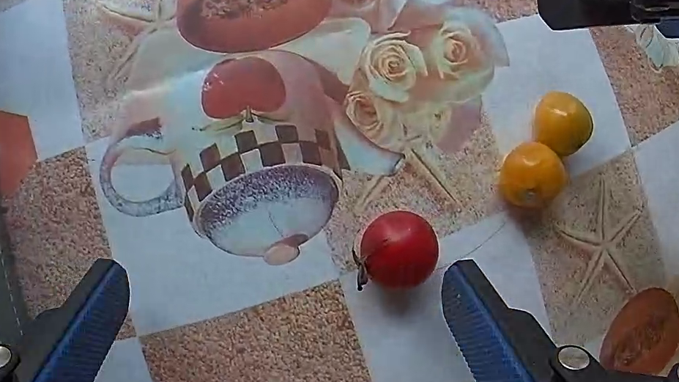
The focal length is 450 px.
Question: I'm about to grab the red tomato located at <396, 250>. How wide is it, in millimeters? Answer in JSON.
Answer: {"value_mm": 23}

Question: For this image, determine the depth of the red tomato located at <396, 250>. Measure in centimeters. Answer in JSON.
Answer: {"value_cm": 11.8}

